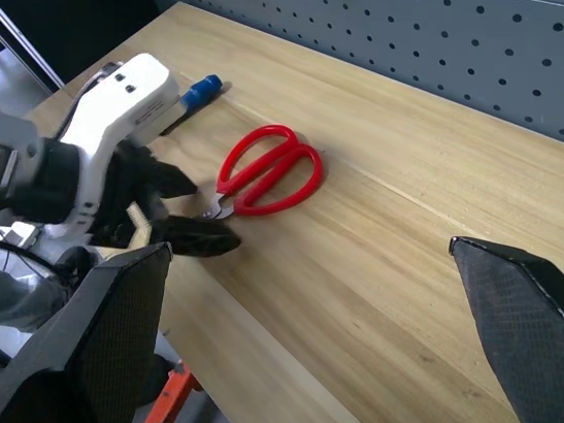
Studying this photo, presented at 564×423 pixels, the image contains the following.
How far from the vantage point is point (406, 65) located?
351mm

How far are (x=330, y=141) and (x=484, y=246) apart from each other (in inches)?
10.38

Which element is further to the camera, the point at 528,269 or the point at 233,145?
the point at 233,145

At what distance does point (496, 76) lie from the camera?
0.295 metres

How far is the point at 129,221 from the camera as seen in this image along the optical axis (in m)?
0.248

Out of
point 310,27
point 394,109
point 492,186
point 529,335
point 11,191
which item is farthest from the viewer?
point 310,27

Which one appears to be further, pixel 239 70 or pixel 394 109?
pixel 239 70

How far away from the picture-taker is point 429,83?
1.135ft

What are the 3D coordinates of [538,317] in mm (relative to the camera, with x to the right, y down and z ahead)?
(45, 19, 71)

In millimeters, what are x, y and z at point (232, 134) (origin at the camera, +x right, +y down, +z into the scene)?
(-47, -73, 387)

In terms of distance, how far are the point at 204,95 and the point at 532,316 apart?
392mm

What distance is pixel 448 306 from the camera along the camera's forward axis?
24.6cm

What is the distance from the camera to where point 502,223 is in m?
0.266

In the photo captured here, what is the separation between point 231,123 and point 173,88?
6.38 inches

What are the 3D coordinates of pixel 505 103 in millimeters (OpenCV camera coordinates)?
(167, -80, 305)

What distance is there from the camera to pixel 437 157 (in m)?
0.309

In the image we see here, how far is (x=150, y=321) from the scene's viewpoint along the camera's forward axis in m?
0.087

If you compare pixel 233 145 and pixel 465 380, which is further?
pixel 233 145

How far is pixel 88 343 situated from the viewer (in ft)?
0.208

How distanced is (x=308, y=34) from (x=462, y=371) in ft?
1.136

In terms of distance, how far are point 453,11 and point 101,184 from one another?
26.0 cm

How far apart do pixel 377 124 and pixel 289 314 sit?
0.177 m

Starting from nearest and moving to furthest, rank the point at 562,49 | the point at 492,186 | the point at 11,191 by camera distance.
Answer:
1. the point at 11,191
2. the point at 562,49
3. the point at 492,186
